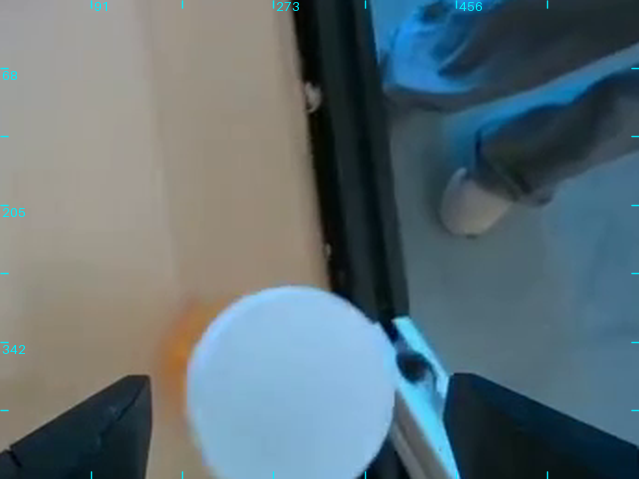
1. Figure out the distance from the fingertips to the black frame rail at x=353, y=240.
100 mm
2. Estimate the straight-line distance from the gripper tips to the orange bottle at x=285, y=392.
12 mm
